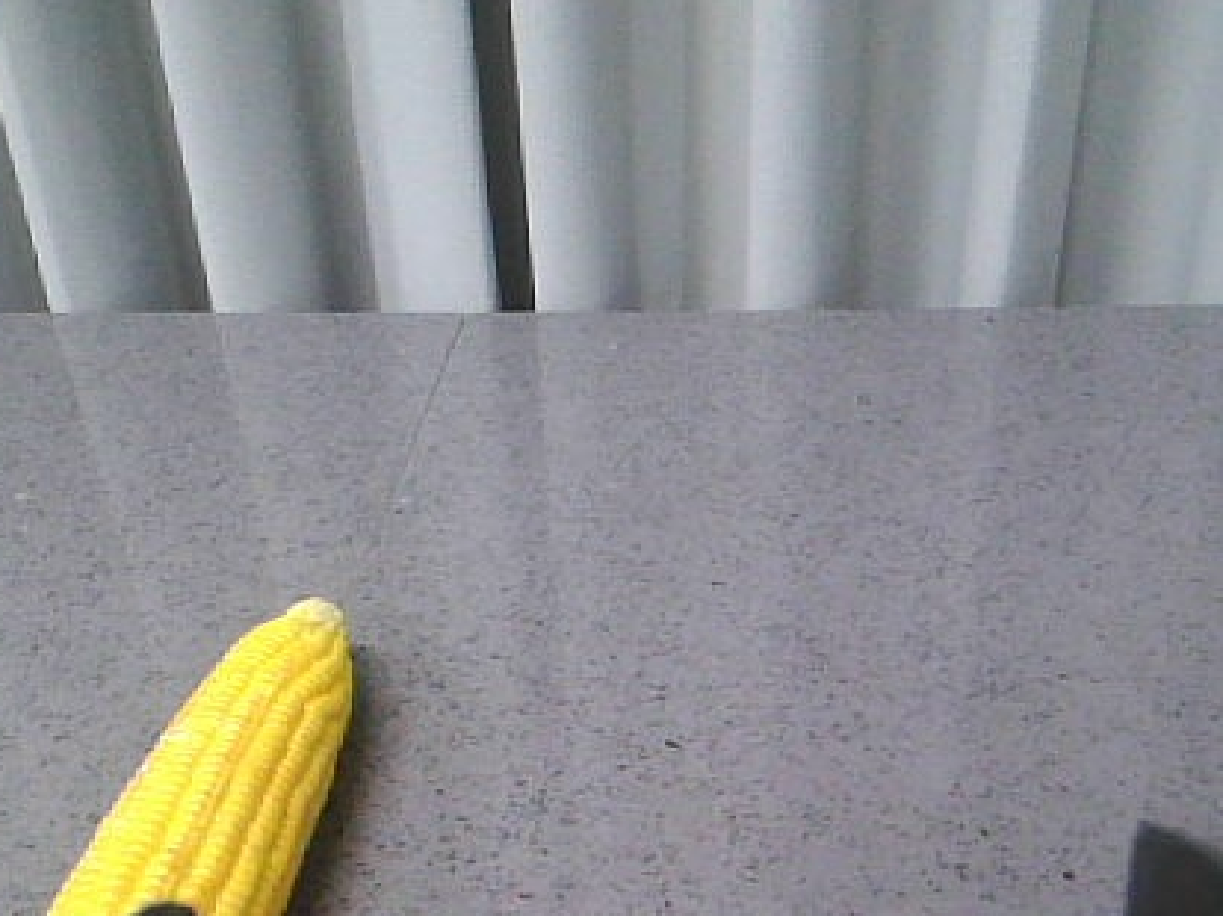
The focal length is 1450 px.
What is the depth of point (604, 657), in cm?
50.2
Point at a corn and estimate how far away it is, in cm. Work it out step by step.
Pixel: (208, 831)
Opposite edges: (136, 774), (306, 844)
Apparent size = √((306 − 136)² + (844 − 774)²) = 184 px
Actual size ≈ 4.7 cm
Depth = focal length × actual size / apparent size = 1450 × 4.7 / 184 = 37.0 cm
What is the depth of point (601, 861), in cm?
41.7
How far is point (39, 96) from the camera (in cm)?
71.8
